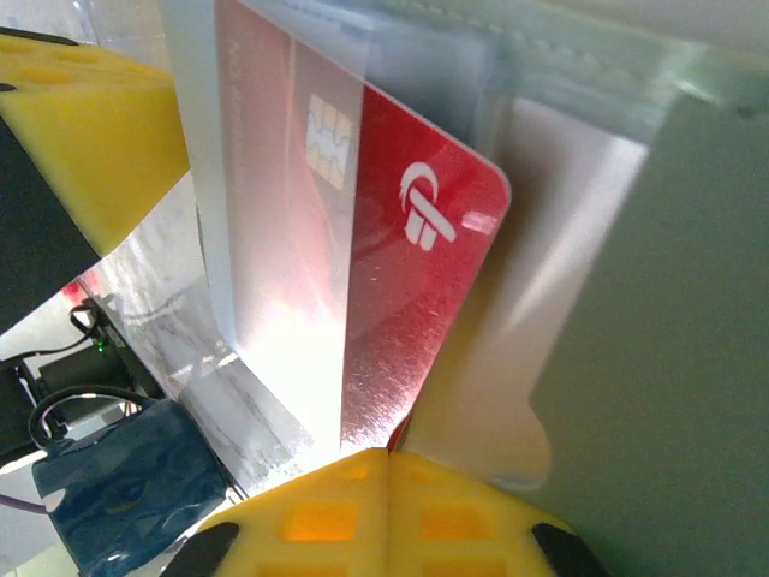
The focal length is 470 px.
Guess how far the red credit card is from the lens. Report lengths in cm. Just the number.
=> 6.7
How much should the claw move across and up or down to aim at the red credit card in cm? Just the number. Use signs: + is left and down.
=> 0.3, -5.3
